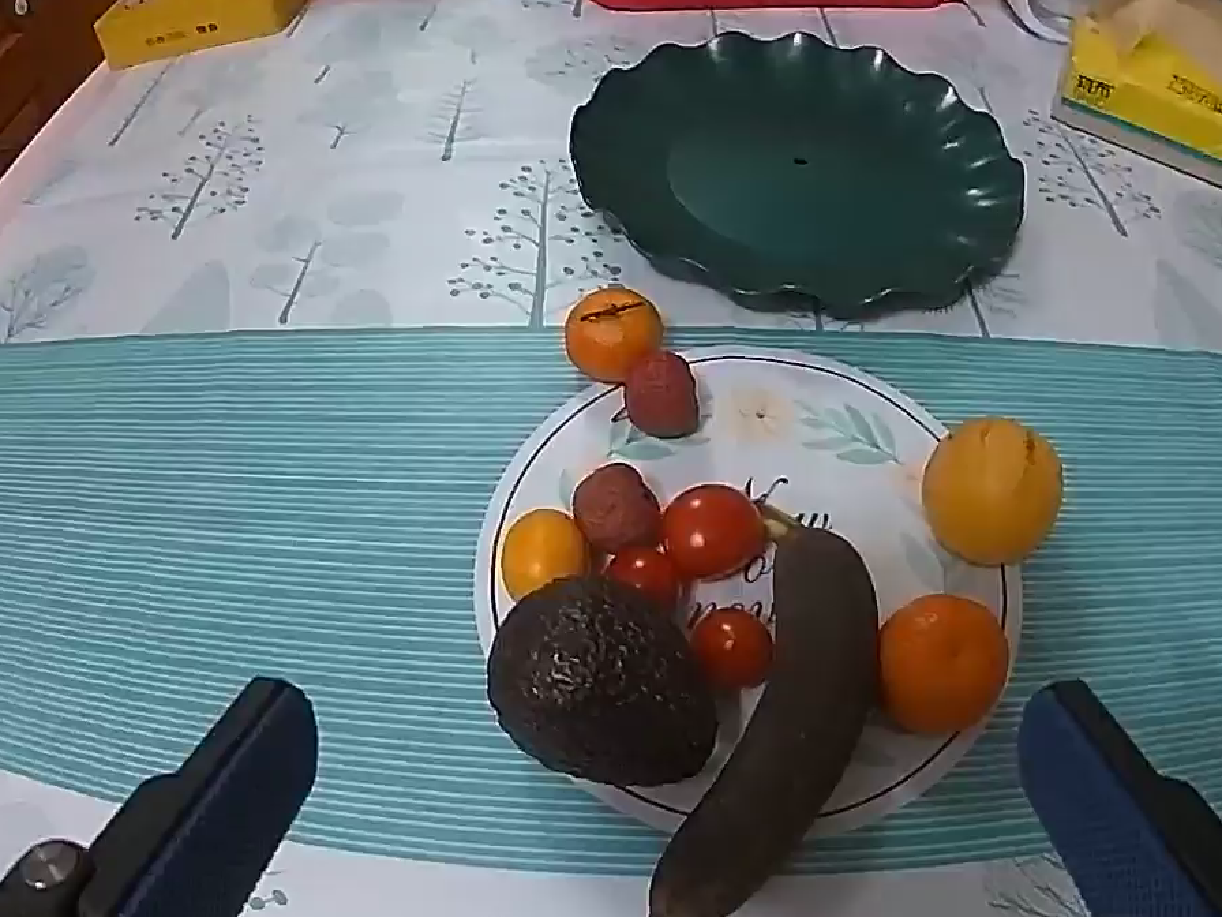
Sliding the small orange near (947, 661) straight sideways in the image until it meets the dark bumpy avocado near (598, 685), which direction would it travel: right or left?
Left

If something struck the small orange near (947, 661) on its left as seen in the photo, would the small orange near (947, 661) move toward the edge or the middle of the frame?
The edge

